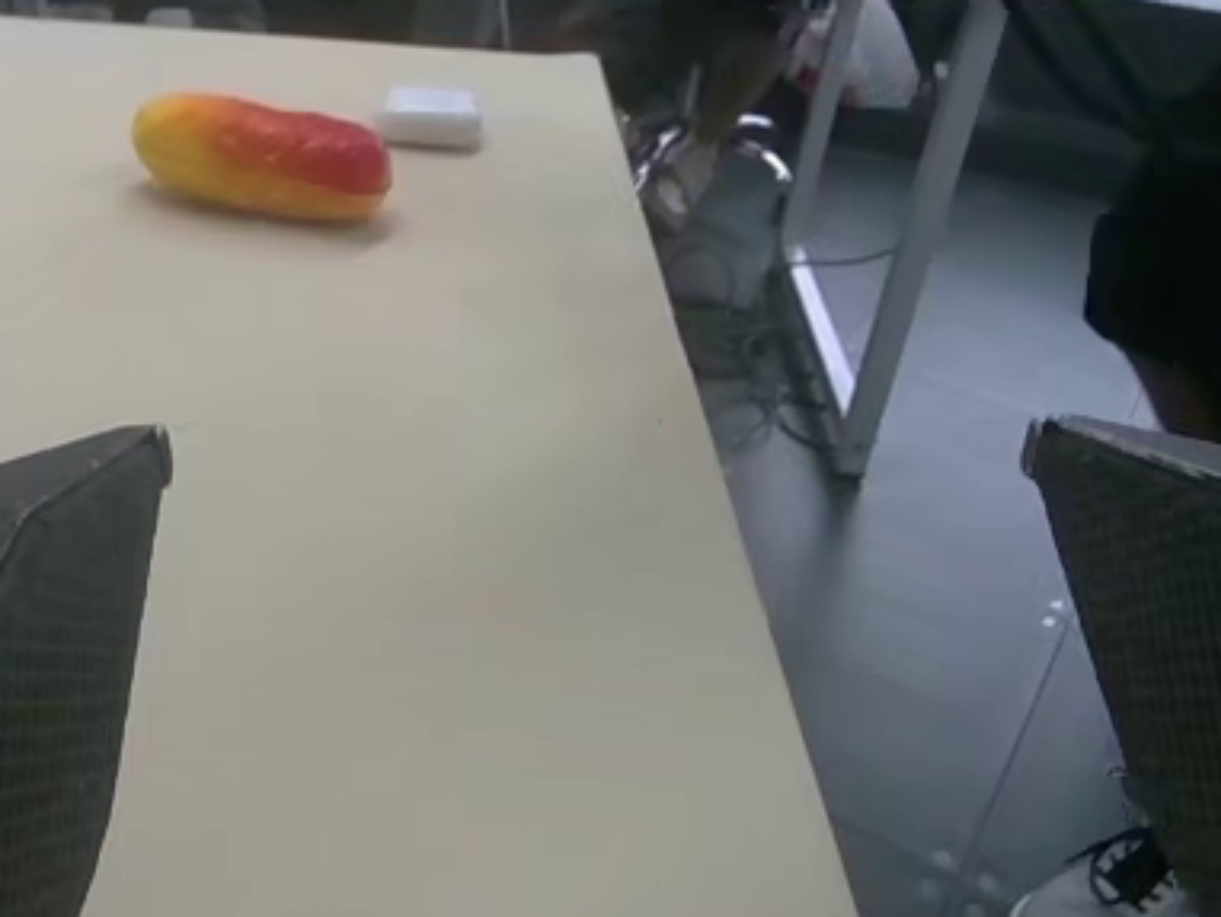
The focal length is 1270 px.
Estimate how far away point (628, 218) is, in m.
0.568
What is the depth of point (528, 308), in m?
0.482
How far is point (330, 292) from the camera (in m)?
0.483
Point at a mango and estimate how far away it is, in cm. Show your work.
Position in the image: (225, 151)
Edges: (131, 133), (389, 183)
Size in the image = √((389 − 131)² + (183 − 133)²) = 263 px
Physical size ≈ 11.3 cm
Depth = focal length × physical size ÷ size in the image = 1270 × 11.3 ÷ 263 = 54.6 cm
